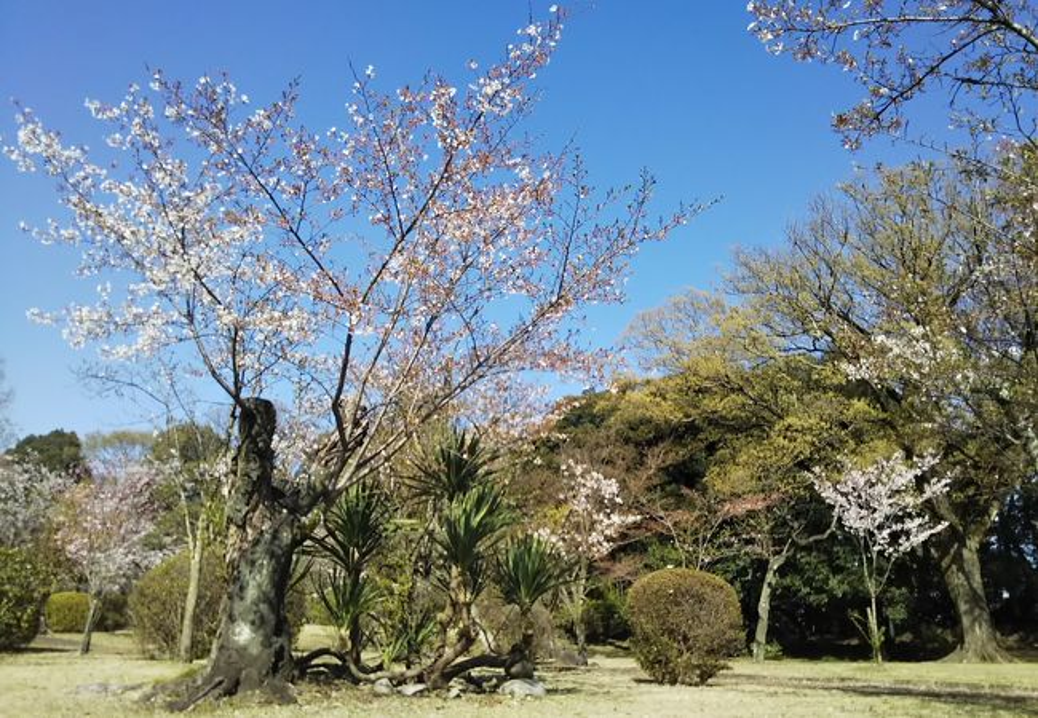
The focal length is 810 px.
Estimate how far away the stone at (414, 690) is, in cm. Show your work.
Edge pixels: (396, 689), (428, 690)
Real span ≈ 32.3 cm
Apparent span = √((428 - 396)² + (690 - 689)²) = 32 px
Depth = focal length · real span / apparent span = 810 · 32.3 / 32 = 817.6 cm
